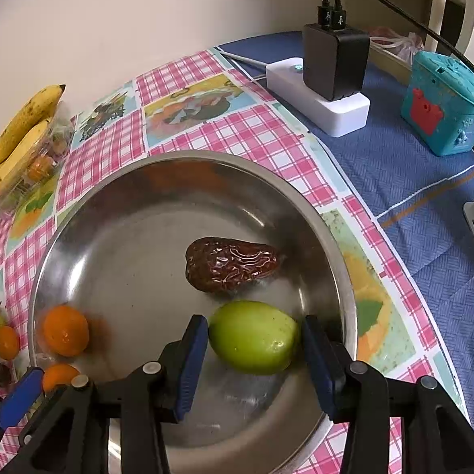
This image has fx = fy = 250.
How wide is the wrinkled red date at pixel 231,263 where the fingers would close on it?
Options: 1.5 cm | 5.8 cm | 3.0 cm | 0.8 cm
3.0 cm
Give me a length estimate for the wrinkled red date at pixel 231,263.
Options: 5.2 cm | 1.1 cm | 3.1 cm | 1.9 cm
5.2 cm
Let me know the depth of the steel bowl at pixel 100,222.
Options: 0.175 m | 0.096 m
0.175 m
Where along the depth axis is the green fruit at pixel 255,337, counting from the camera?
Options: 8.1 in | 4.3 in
4.3 in
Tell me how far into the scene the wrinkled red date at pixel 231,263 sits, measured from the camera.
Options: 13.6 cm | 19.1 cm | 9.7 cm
13.6 cm
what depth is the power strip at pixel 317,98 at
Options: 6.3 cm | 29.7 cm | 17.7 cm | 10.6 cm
17.7 cm
